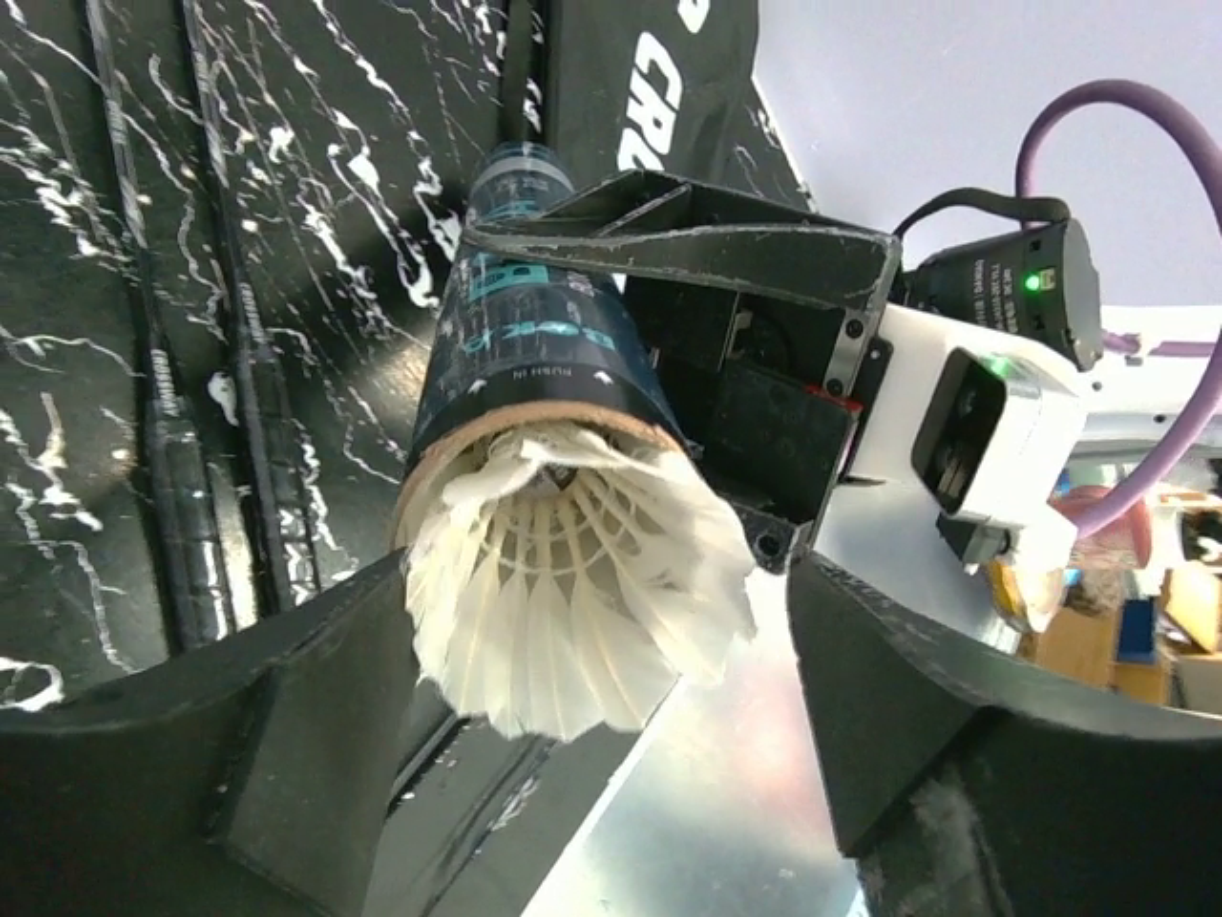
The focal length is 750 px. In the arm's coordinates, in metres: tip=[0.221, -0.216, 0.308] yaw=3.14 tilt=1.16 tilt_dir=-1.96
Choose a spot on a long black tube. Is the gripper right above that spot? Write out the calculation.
Long black tube: at (193, 577)
Going straight down, the gripper lands at: (229, 565)
Error right in the picture: about -0.015 m
Error up in the picture: about -0.006 m
Picture right, in the arm's axes = (cos(yaw), sin(yaw)) = (cos(3.14), sin(3.14)) = (-1.000, 0.002)
Picture up, in the arm's axes = (-sin(yaw), cos(yaw)) = (-0.002, -1.000)
Move = error right * picture right + error up * picture up = -0.015 * (-1.000, 0.002) + (-0.006) * (-0.002, -1.000) = (0.015, 0.006) m
Goal = tip + move = (0.221, -0.216) + (0.015, 0.006) = (0.236, -0.210) m
Length of the move = sqrt(0.015^2 + 0.006^2) = 0.016 m
Lined up (within 0.02 m)? 0.016 < 0.02, so yes
